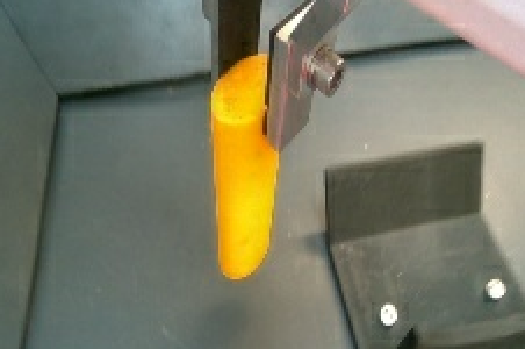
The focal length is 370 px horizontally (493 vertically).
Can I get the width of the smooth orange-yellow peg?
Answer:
Around 1.1 inches, I'd say.
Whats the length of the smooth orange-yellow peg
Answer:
I'd put the smooth orange-yellow peg at 3.8 inches.
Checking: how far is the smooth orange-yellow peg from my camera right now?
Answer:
The depth is 6.2 inches.
